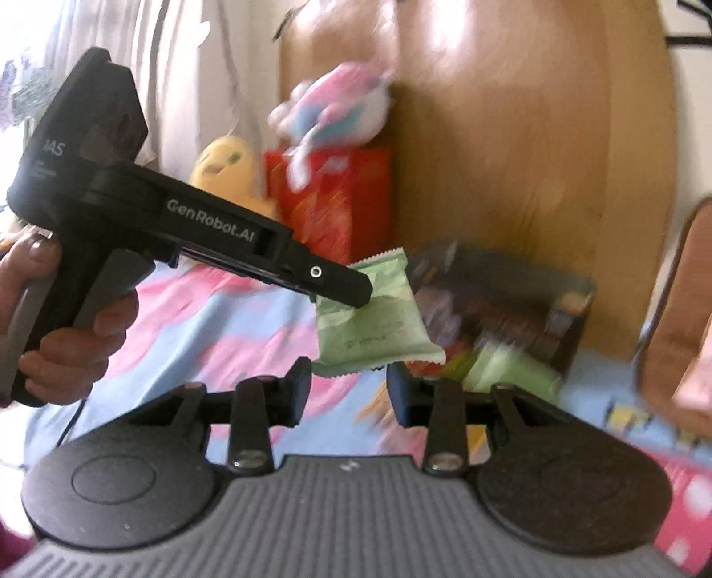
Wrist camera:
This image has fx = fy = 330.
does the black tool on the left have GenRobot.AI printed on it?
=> Yes, on its arm
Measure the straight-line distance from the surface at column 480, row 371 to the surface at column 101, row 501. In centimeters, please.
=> 25.5 cm.
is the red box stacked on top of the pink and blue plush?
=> No, the plush is sitting on top of the red box.
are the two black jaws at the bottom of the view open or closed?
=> Open
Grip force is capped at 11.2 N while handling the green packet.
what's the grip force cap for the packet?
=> 11.2 N
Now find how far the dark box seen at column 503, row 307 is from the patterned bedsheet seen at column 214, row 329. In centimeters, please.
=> 30.8 cm.
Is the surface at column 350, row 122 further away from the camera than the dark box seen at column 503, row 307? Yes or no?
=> Yes.
